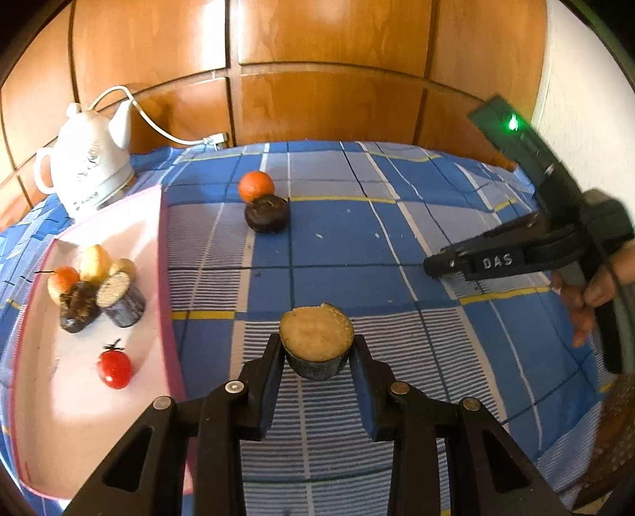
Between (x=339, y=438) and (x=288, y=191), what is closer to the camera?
(x=339, y=438)

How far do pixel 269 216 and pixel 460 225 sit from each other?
230 millimetres

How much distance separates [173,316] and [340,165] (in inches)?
12.10

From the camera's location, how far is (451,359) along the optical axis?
0.483ft

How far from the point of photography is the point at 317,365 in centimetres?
10.0

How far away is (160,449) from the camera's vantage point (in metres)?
0.04

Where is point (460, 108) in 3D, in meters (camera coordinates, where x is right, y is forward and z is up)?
(0.333, 0.387, 0.388)

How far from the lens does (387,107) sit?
39.8 cm

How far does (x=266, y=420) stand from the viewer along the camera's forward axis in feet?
0.23

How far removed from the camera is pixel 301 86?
0.36 meters

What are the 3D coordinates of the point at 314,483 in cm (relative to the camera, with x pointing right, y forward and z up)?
(-0.1, 9.4, -10.9)

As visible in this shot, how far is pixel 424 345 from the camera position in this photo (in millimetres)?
156

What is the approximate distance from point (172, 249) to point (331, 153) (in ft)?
0.98

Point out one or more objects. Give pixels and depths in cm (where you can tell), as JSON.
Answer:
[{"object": "white kettle", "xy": [89, 167]}, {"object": "tomato", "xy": [114, 369]}, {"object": "pink tray", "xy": [159, 222], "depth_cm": 18.6}, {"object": "blue check cloth", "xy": [341, 246], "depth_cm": 22.3}, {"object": "dark chunk", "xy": [316, 341], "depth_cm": 10.3}, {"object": "dark round fruit", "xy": [267, 213], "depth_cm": 22.0}]

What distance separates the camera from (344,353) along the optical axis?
0.10m

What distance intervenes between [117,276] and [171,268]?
5.4 cm

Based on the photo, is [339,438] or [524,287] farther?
[524,287]
